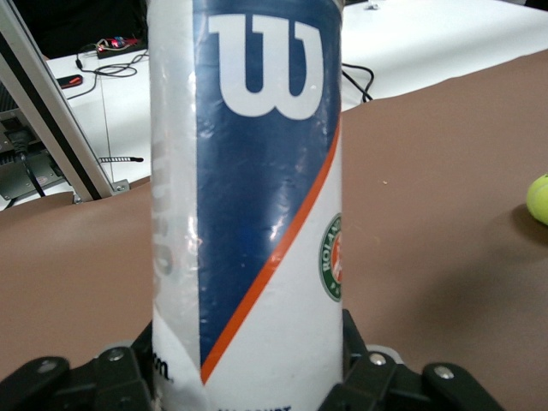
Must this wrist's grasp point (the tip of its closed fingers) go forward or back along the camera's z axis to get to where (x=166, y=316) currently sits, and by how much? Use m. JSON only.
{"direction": "back", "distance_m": 0.060}

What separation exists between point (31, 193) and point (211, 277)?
0.548m

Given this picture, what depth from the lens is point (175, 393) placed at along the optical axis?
0.340ft

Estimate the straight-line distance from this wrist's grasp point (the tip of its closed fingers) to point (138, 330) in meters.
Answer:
0.216

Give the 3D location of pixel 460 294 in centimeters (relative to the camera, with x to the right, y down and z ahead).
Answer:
(18.6, 8.6, 33.3)

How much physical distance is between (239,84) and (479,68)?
2.612 feet

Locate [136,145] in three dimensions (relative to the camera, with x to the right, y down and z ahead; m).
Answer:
(-0.244, -0.110, 0.577)

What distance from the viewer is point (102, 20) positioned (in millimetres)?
1186

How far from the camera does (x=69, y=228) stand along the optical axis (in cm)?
42.6

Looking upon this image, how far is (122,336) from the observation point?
325 mm

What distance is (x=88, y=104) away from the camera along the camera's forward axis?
0.705 metres

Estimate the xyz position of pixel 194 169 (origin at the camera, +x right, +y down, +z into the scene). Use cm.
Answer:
(-2.4, -1.1, 9.6)

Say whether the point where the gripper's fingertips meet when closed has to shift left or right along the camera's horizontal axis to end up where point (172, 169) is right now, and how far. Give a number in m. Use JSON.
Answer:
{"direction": "left", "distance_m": 0.021}

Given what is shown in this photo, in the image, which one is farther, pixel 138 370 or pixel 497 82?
pixel 497 82

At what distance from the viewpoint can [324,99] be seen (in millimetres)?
102

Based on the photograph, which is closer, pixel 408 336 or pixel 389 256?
pixel 408 336

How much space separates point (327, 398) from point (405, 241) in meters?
0.329

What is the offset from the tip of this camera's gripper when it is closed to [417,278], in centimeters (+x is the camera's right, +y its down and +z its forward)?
(15.9, 1.1, 18.5)

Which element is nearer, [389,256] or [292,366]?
[292,366]

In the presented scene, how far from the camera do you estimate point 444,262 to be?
36.2 cm

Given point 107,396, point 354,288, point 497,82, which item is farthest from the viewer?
point 497,82

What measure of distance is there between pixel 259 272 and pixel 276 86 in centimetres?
5.4

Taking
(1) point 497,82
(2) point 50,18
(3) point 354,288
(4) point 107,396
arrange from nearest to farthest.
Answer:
1. (4) point 107,396
2. (3) point 354,288
3. (1) point 497,82
4. (2) point 50,18

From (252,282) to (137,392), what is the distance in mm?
41

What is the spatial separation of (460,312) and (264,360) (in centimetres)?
29.2

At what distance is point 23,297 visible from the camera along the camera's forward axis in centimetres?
36.5

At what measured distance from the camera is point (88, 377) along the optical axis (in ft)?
0.339
